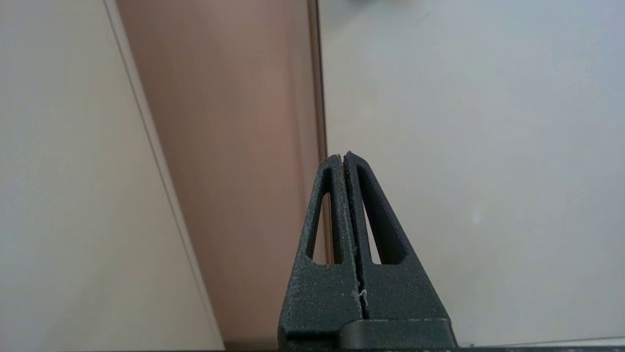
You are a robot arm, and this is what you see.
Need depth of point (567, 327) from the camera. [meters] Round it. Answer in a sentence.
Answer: Point (567, 327) sits about 0.76 meters away.
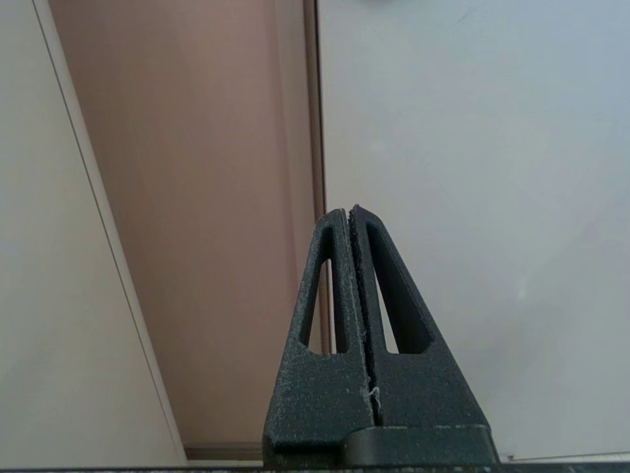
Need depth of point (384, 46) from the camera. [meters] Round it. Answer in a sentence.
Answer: Point (384, 46) sits about 0.47 meters away.
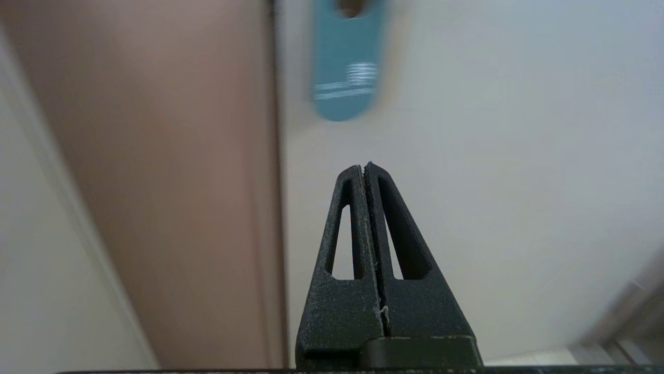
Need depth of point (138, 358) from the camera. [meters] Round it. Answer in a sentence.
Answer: Point (138, 358) sits about 0.63 meters away.
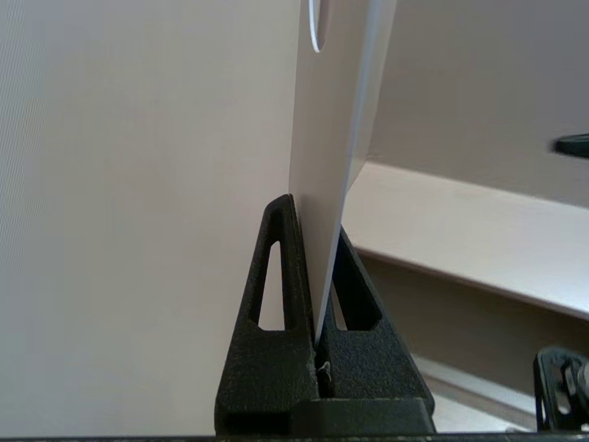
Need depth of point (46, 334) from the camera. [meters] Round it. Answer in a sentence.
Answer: Point (46, 334) sits about 0.26 meters away.
